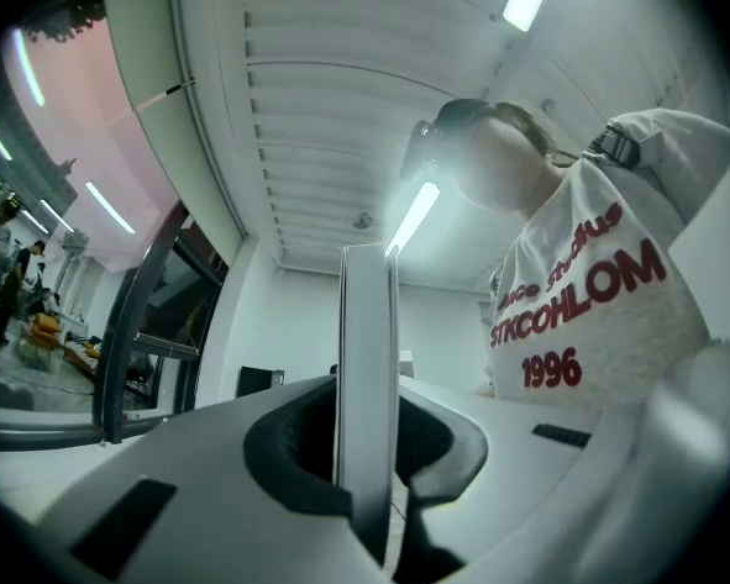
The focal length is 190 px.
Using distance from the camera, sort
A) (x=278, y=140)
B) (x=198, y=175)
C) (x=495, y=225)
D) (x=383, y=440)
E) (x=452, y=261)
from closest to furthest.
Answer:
(x=383, y=440) → (x=198, y=175) → (x=278, y=140) → (x=495, y=225) → (x=452, y=261)

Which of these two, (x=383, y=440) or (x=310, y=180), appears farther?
(x=310, y=180)

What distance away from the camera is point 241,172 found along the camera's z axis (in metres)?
1.42

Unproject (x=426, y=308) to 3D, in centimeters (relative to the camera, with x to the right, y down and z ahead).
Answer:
(123.0, 32.5, 362.6)

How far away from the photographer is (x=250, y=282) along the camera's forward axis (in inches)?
85.07

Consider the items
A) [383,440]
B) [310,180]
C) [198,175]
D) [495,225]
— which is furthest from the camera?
[495,225]

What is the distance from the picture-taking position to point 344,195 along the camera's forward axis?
81.36 inches

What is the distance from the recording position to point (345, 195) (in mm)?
2066

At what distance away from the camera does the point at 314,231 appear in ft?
8.80

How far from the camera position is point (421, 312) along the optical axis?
3560mm

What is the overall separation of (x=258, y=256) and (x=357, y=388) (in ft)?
8.95

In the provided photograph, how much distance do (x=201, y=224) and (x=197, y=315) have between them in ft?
3.36

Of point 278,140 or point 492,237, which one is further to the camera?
point 492,237

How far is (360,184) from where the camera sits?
1.92 m

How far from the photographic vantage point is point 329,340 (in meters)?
3.06

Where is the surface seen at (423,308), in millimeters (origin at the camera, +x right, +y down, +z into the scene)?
(1146, 322, 3606)

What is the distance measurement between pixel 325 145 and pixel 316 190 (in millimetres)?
587

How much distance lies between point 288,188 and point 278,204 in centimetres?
33.1

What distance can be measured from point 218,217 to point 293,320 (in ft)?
6.44

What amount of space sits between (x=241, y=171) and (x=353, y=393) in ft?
7.11

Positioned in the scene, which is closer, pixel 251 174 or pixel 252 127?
pixel 252 127

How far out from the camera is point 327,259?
3.40 metres

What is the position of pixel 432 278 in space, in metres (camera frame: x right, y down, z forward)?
(1.377, -0.270, 3.661)
